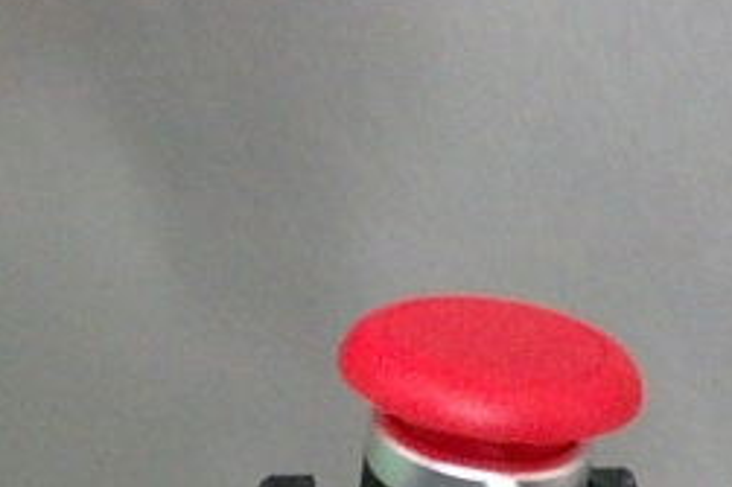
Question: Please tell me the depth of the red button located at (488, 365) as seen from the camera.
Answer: 138 millimeters

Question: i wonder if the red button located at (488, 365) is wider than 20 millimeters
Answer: yes

